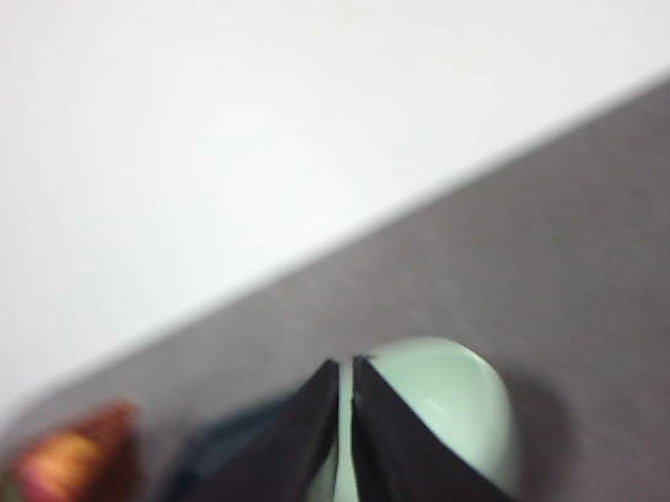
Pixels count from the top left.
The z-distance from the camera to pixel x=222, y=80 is 71 cm.
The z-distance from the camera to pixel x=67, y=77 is 74 cm.
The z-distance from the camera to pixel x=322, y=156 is 74 cm.
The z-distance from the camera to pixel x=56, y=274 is 90 cm.
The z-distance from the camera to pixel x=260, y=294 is 75 cm.
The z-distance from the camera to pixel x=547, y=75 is 65 cm.
